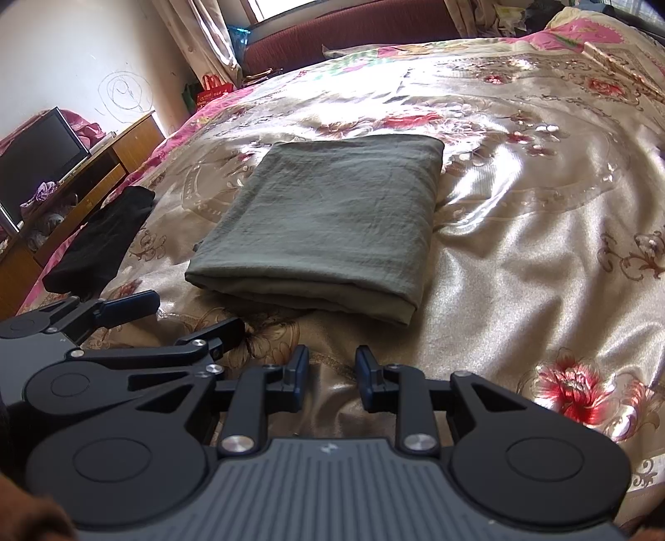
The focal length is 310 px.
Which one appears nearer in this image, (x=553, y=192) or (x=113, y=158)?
(x=553, y=192)

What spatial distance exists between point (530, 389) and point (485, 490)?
0.411 feet

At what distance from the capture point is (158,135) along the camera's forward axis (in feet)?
4.51

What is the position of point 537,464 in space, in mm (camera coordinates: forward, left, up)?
(43, -42, -37)

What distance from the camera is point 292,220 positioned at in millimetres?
243

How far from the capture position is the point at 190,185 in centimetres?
50.0

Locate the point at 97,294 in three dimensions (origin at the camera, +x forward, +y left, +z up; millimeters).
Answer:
(388, 363, -24)

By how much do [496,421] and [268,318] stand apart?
0.16m

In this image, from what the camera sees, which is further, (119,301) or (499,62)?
(499,62)

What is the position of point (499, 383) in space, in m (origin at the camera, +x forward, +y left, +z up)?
(0.141, -0.092, -0.056)

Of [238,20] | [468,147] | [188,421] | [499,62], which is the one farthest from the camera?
[238,20]

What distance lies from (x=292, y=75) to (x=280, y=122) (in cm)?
71.9

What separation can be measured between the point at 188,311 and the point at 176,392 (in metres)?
0.17

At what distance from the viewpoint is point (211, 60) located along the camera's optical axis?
1.84 m

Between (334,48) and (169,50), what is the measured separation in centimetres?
143.1

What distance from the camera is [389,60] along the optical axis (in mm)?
771

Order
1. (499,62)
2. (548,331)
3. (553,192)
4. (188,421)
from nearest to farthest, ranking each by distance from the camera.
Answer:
(188,421) < (548,331) < (553,192) < (499,62)

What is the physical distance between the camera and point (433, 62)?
25.14 inches

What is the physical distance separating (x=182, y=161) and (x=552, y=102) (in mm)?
750

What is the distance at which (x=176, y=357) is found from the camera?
124 mm

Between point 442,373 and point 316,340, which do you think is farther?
point 316,340

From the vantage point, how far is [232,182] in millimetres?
413

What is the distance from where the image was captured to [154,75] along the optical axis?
5.873ft
